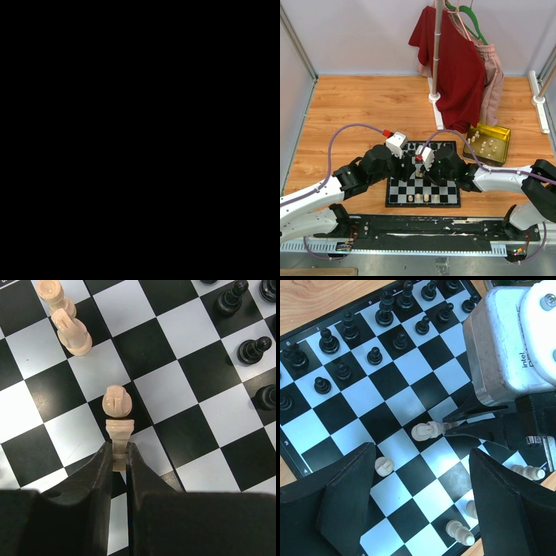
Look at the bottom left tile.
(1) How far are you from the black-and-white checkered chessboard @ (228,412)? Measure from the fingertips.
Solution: Looks like 2.9 inches.
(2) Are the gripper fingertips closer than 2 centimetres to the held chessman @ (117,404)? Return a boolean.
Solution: False
